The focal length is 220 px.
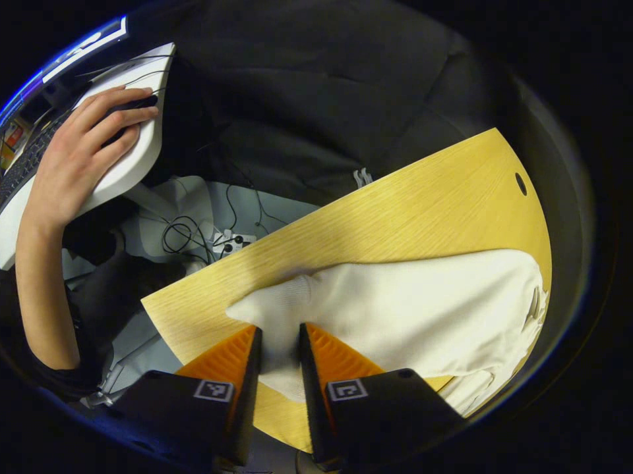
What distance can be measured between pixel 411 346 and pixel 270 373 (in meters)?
0.12

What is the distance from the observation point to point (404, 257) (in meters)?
0.16

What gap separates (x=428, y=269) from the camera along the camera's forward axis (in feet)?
0.54

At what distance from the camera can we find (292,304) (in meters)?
0.13

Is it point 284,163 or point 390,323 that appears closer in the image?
point 390,323

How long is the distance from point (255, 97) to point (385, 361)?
0.73m

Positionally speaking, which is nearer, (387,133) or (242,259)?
(242,259)

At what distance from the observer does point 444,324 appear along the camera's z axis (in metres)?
0.16

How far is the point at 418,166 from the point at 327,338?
19.5 centimetres

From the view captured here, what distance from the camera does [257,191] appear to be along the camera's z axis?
3.262 feet

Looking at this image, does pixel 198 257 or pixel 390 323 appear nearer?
pixel 390 323

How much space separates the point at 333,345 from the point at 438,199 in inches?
6.98

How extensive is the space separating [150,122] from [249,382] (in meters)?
0.24

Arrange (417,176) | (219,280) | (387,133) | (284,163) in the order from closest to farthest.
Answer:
1. (219,280)
2. (417,176)
3. (387,133)
4. (284,163)

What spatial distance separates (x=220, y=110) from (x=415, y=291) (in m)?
0.77

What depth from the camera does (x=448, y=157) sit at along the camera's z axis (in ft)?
0.68

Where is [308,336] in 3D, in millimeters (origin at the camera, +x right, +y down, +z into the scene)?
(-3, 69, 116)

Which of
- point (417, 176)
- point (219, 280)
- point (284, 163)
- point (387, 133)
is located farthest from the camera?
point (284, 163)

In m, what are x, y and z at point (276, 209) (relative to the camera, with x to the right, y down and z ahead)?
(-0.195, -0.159, 1.023)

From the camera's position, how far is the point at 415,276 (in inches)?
6.32

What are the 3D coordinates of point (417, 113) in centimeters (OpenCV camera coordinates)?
(34.6, -45.0, 51.6)

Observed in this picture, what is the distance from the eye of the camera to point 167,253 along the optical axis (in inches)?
31.38

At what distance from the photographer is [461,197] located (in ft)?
0.64
